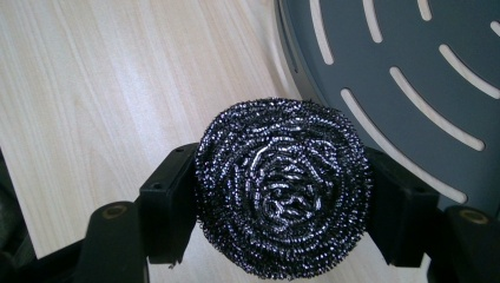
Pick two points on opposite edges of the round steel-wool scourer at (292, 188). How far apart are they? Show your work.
Real span ≈ 4.7 cm
Edge pixels: (196, 188), (370, 188)
Span in the image = 370 − 196 = 174 px
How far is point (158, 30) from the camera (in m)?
0.203
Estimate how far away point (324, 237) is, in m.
0.065
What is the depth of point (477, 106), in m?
0.186
